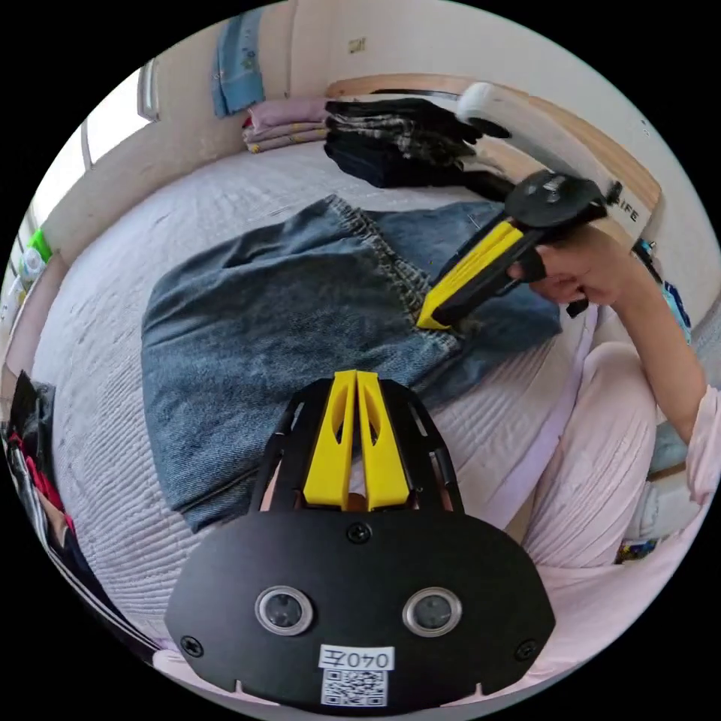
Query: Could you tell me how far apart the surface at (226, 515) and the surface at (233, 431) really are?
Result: around 0.060 metres
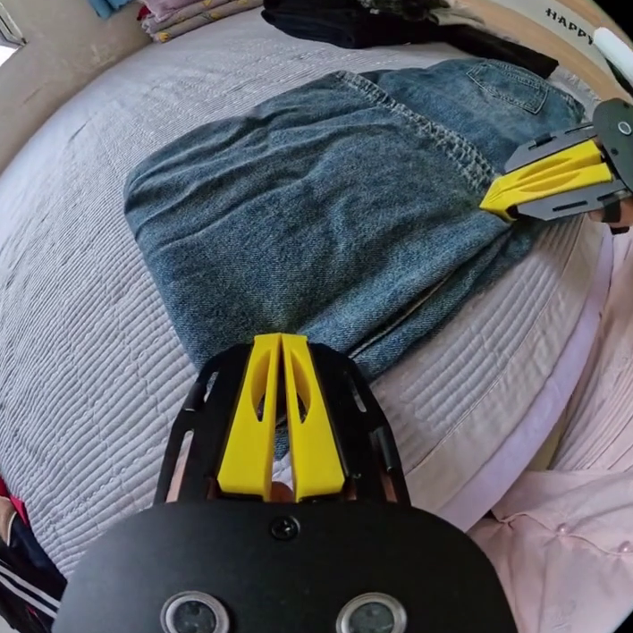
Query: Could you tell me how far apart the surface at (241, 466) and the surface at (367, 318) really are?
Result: around 0.119 metres
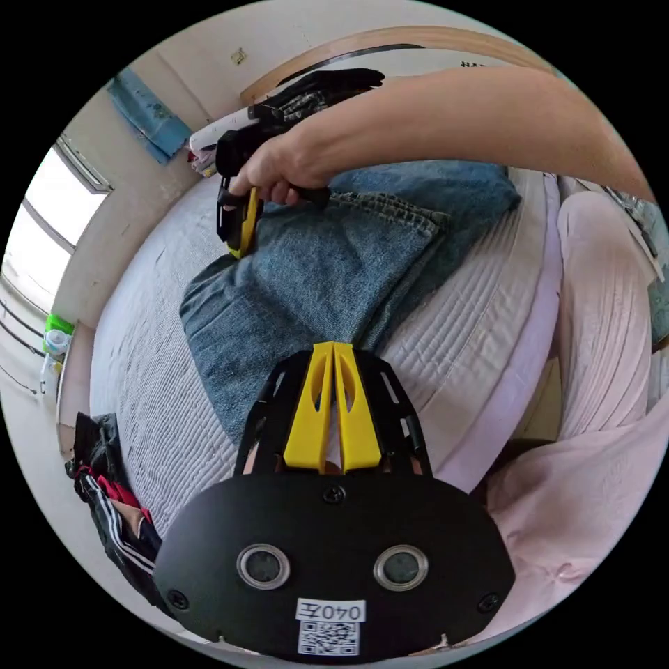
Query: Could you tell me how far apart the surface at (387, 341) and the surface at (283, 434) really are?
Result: around 0.122 metres
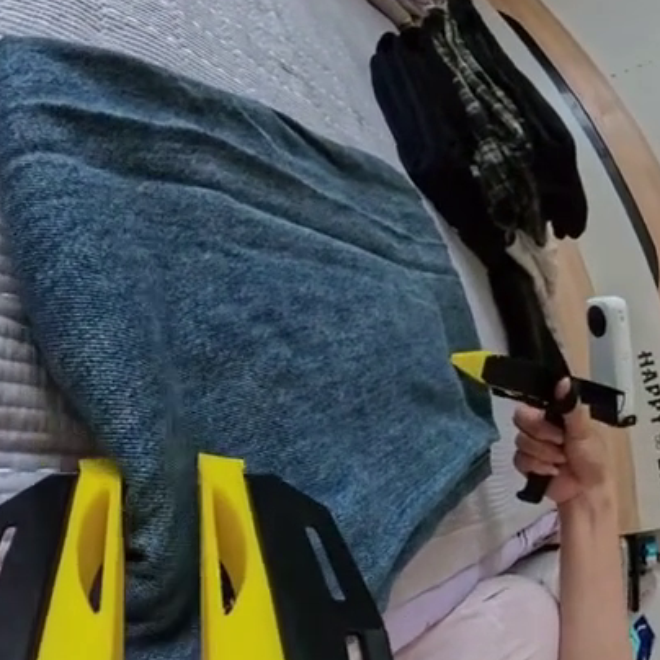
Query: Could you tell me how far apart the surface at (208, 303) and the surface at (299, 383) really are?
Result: around 0.059 metres
